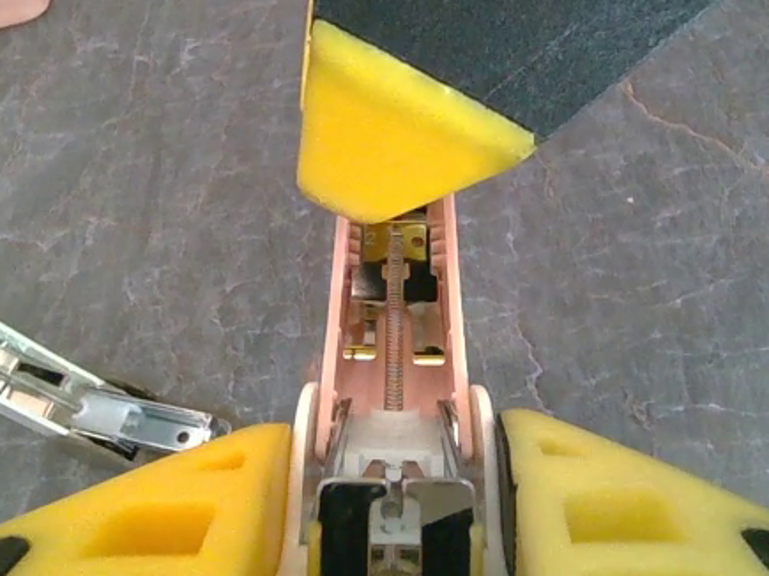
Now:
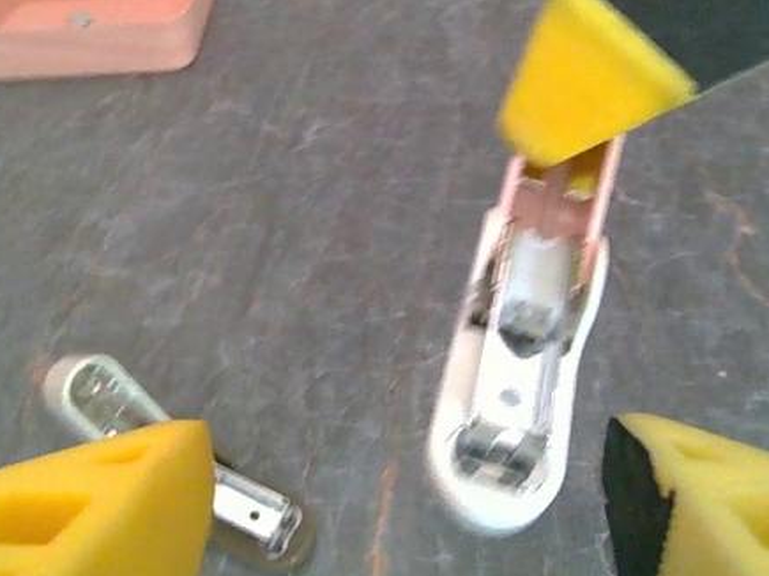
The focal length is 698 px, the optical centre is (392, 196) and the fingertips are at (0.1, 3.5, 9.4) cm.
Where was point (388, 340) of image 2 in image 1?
[295, 239]
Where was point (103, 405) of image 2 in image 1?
out of view
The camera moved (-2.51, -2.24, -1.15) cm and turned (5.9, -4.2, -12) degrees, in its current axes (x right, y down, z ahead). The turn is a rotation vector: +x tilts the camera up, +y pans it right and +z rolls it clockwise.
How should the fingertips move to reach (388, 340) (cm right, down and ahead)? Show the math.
Same point in image 1: (295, 239)
Lens distortion: small
Corrected for the turn = (295, 239) rotated by (-5.9, 4.2, 12) degrees = (331, 295)
Shift in x = 331 − 388 = -57 px
Pixels from centre = 331 − 392 = -61 px
Depth = (focal length × move right − pixels from centre × move ahead) ÷ shift = (698 × (-2.51) − (-61) × (-1.15)) ÷ (-57) = (-1751.98 − 70.15) ÷ (-57) = -1822.13 ÷ (-57) = 32.0 cm
Right of the camera = (x − centre x) × depth ÷ focal length = (388 − 392) × 32.0 ÷ 698 = -0.2 cm
Down from the camera = (y − centre y) × depth ÷ focal length = (340 − 196) × 32.0 ÷ 698 = 6.6 cm
From the fingertips = (right, down, depth) − fingertips = (-0.2, 6.6, 32.0) − (0.1, 3.5, 9.4) = (-0.3, 3.1, 22.6) cm
Is that point where the fingertips would close? no
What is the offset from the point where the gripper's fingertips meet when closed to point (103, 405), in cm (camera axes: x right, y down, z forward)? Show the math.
Same point in image 1: out of view, so can't triangulate
Depth by eye ≈ 24.2 cm
Right of the camera = (x − centre x) × depth ÷ focal length = (103 − 392) × 24.2 ÷ 698 = -10.0 cm
Down from the camera = (y − centre y) × depth ÷ focal length = (405 − 196) × 24.2 ÷ 698 = 7.2 cm
From the fingertips = (right, down, depth) − fingertips = (-10.0, 7.2, 24.2) − (0.1, 3.5, 9.4) = (-10.1, 3.7, 14.8) cm
Is that point where the fingertips would close? no
